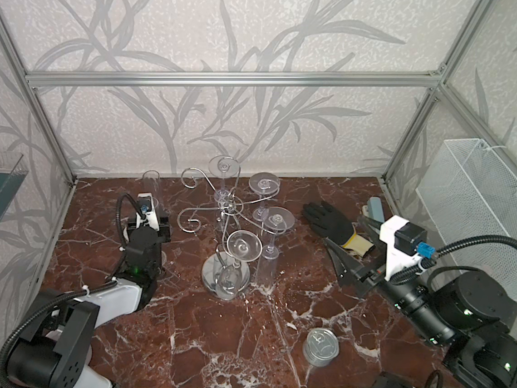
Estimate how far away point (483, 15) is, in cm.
82.5
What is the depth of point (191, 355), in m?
0.840
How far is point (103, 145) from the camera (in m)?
1.173
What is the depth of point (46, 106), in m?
1.044
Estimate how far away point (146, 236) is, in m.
0.690
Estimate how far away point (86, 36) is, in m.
0.895
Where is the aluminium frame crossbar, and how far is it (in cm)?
(31, 80), 96.1 cm
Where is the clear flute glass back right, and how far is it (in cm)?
(264, 182), 77.1 cm
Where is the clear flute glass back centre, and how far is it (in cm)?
(224, 167), 76.8 cm
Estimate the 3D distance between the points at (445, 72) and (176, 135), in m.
0.817
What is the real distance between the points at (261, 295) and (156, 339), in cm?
30.7
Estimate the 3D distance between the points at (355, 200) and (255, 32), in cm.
64.8
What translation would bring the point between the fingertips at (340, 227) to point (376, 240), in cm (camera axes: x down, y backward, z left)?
2.1, -0.3, -6.2
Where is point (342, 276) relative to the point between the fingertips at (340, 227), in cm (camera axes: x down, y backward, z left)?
7.5, 3.4, 0.9
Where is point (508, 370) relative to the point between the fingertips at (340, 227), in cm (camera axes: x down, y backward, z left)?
16.7, 14.5, -15.4
